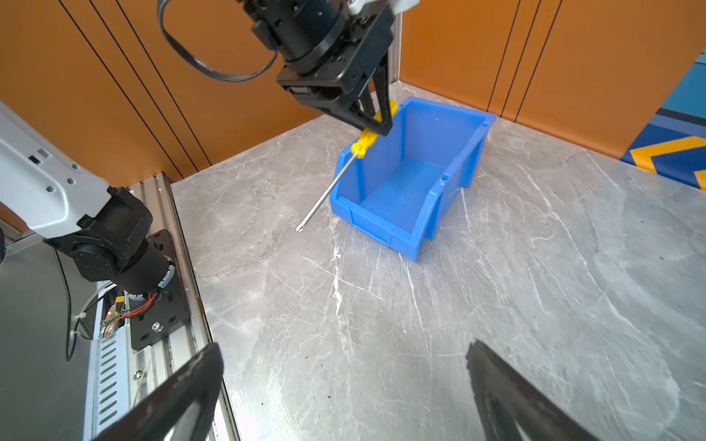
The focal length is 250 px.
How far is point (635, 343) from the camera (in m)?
0.27
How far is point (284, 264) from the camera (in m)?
0.39
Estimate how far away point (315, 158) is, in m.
0.57
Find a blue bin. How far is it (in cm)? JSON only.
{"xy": [393, 196], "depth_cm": 45.7}
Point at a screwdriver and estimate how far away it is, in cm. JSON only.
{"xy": [368, 136], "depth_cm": 27.0}
